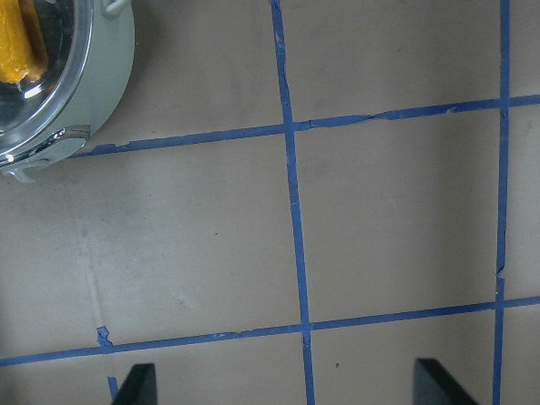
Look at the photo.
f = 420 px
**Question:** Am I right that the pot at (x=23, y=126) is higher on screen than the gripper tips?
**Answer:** yes

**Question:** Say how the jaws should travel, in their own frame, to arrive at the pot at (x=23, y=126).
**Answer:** 0.186 m to the left, 0.113 m up, 0.171 m forward

